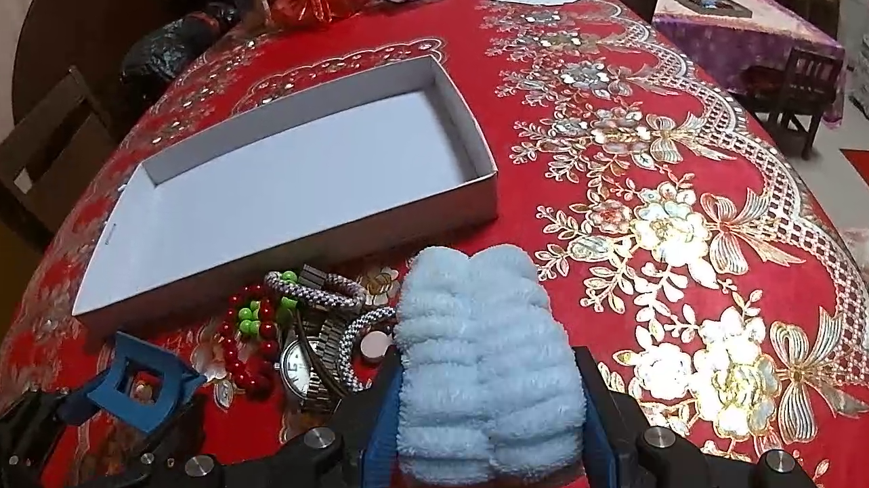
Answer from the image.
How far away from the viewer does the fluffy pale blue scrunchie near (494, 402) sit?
9.4 cm
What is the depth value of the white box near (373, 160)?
31.3 cm
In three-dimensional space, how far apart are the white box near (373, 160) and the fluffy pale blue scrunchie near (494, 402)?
25.9 cm
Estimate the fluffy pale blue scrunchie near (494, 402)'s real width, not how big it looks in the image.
4.4 cm
